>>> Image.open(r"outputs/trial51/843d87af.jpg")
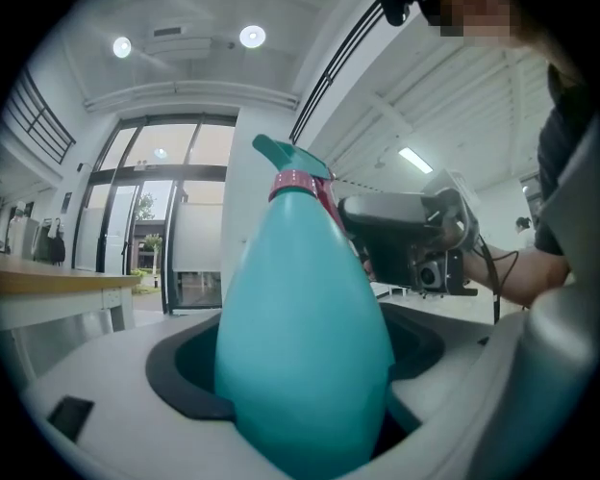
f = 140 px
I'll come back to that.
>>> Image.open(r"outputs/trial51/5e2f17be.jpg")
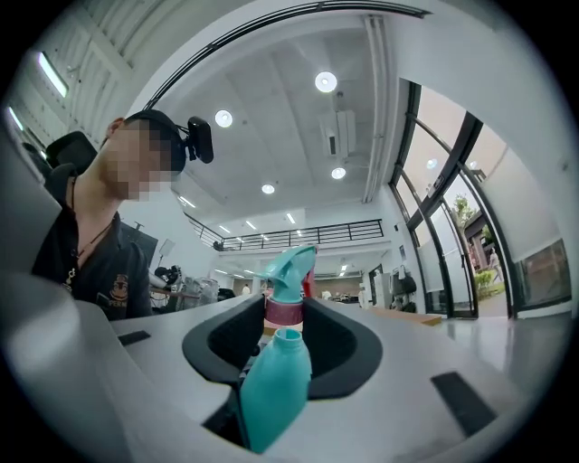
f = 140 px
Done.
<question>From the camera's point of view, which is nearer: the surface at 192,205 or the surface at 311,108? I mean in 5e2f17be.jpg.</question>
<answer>surface at 311,108</answer>
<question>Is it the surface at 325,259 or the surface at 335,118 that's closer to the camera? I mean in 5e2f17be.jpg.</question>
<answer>surface at 335,118</answer>
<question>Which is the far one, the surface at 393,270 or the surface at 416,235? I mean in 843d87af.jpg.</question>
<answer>surface at 393,270</answer>
